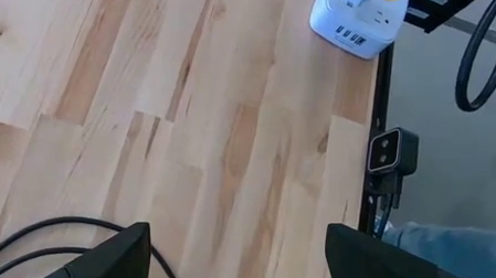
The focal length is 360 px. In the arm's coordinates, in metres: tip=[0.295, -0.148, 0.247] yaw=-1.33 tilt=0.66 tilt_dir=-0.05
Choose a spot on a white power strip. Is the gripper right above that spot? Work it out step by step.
White power strip: pixel (362, 27)
Where the gripper would land: (162, 267)
Gap right in the picture ≈ 0.221 m
Gap up in the picture ≈ 0.273 m
Picture right, in the arm's axes = (cos(yaw), sin(yaw)) = (cos(-1.33), sin(-1.33)) = (0.238, -0.971)
Picture up, in the arm's axes = (-sin(yaw), cos(yaw)) = (0.971, 0.238)
Move = gap right × picture right + gap up × picture up = 0.221 × (0.238, -0.971) + 0.273 × (0.971, 0.238) = (0.318, -0.150) m
Target = tip + move = (0.295, -0.148) + (0.318, -0.150) = (0.613, -0.298) m
Length of the move = √(0.318² + (-0.150)²) = 0.352 m
Lined up (within 0.02 m)? 0.352 ≥ 0.02, so no
